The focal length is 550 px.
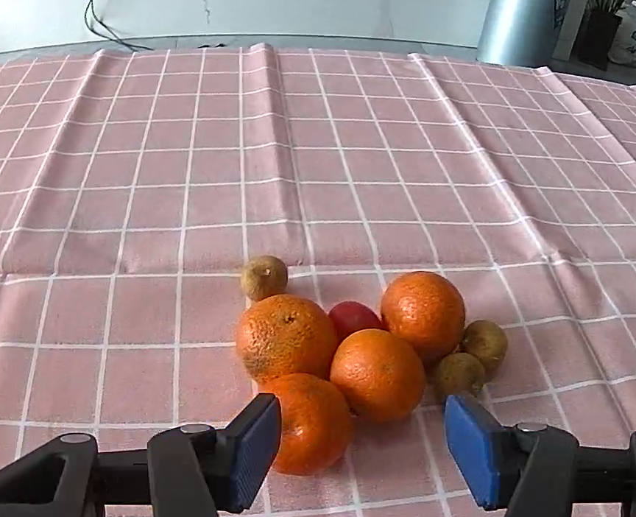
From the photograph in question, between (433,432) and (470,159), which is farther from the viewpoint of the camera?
(470,159)

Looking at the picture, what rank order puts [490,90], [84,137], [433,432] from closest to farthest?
[433,432] < [84,137] < [490,90]

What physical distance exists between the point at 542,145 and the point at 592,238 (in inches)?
5.20

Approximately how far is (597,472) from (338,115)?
412 mm

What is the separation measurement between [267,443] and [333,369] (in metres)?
0.117

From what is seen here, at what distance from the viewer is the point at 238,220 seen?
13.69 inches

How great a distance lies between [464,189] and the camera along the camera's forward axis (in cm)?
39.9

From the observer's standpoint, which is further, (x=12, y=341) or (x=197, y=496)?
(x=12, y=341)

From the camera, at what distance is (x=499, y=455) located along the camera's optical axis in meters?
0.101

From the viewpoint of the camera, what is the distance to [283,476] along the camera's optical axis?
22.7 centimetres

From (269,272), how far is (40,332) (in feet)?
0.428

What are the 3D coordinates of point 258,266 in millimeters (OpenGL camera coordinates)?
(-32, -4, -290)

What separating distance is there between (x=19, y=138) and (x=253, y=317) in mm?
299

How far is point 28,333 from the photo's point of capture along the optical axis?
0.874 feet

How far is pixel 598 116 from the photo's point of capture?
541mm

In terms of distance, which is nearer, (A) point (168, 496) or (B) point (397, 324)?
(A) point (168, 496)

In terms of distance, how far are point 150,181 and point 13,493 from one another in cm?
31.9

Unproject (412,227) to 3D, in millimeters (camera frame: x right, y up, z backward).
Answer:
(62, 20, -356)

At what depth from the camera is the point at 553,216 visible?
0.386m

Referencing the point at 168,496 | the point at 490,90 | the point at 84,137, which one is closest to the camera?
the point at 168,496

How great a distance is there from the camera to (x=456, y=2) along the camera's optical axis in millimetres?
1645

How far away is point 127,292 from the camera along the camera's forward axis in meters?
0.294

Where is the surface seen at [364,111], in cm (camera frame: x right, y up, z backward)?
(4.0, 13.0, -47.4)
